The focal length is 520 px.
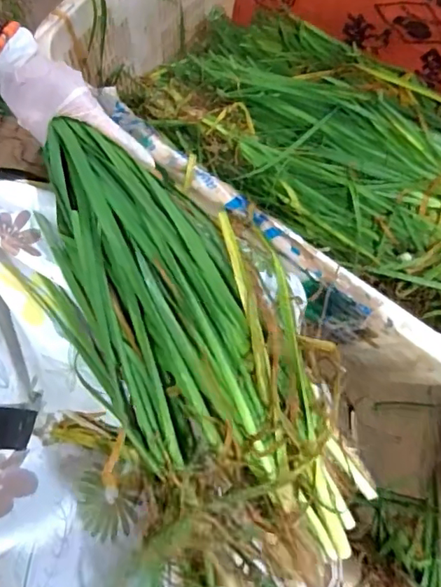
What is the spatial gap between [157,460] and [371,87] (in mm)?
706

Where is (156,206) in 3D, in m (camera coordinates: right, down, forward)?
(-0.051, -0.069, 0.397)

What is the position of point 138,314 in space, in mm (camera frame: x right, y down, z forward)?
(-62, 13, 387)

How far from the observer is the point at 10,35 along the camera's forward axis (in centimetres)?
38.5

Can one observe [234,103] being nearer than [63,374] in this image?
No

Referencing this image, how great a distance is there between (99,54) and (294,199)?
14.32 inches

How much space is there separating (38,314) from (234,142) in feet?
1.645

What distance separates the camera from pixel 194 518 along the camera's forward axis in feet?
1.174

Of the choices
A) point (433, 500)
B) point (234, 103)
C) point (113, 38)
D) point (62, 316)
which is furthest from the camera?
point (433, 500)

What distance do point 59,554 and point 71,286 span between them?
0.202 meters

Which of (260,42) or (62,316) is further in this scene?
(260,42)

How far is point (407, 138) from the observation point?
0.794 m

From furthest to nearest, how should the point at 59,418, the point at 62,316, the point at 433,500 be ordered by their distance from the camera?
1. the point at 433,500
2. the point at 59,418
3. the point at 62,316

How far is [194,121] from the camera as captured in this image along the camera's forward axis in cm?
79.5

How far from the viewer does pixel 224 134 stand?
0.801m

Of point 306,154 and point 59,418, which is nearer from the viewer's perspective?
point 59,418

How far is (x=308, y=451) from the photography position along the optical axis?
0.352m

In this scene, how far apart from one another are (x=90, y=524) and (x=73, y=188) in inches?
10.56

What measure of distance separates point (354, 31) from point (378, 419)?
620 millimetres

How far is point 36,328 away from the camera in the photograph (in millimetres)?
399

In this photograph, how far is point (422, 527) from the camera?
2.872 ft

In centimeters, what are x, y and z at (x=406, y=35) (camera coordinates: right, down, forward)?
(28.4, -40.2, 79.7)

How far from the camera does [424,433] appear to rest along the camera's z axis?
35.35 inches
